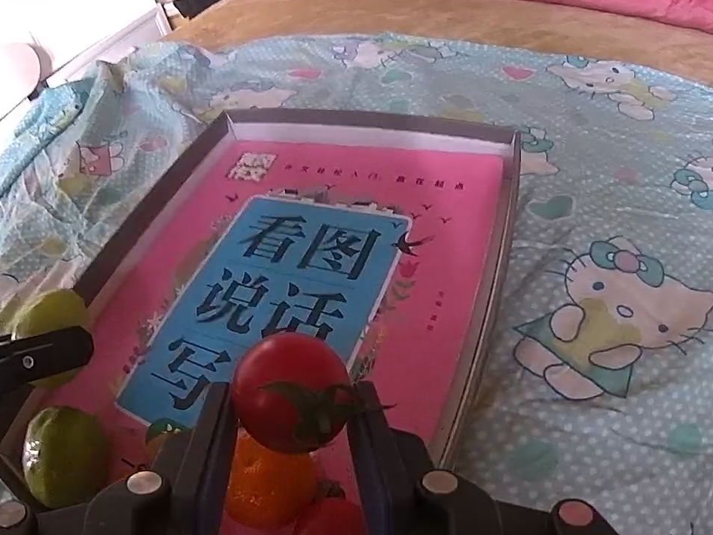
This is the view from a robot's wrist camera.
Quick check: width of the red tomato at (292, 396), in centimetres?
~2.8 centimetres
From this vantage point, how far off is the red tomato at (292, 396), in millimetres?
~101 millimetres
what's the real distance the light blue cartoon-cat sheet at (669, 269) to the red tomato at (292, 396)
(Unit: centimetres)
~23.7 centimetres
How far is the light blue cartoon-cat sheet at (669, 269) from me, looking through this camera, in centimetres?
~19.6 centimetres
